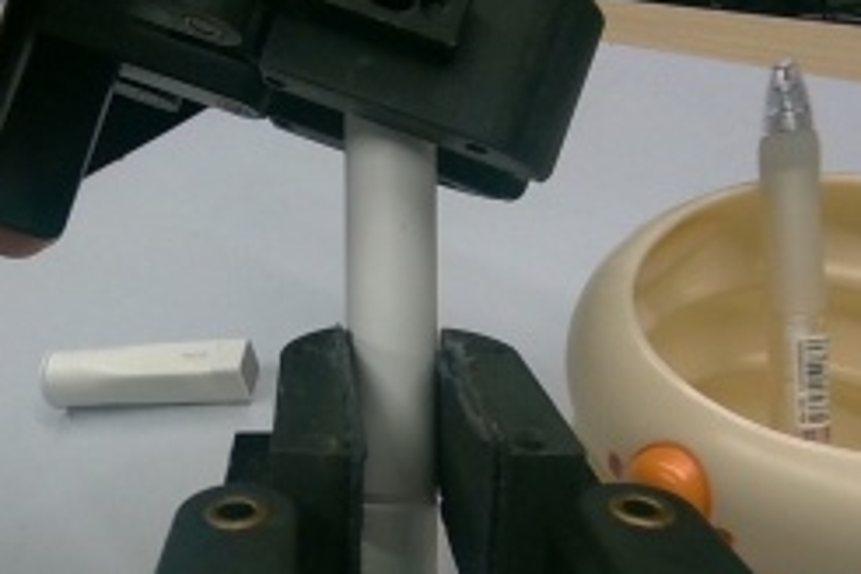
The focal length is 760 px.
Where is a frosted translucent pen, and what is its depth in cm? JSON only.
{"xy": [799, 246], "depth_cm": 16.0}
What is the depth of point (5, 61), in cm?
10.1
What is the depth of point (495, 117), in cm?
7.5
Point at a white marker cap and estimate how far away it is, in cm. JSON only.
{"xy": [148, 372], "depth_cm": 30.2}
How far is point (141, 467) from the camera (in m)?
0.293
